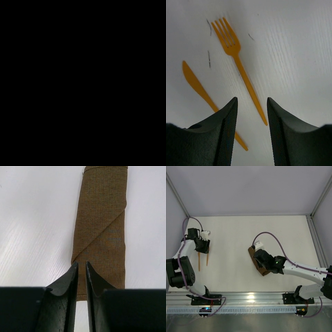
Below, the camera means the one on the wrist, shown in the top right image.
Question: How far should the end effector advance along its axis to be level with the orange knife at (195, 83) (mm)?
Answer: 47 millimeters.

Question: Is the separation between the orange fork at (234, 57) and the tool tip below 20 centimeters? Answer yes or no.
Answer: Yes.

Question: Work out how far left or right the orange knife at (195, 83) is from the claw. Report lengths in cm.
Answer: 8.4 centimeters left.

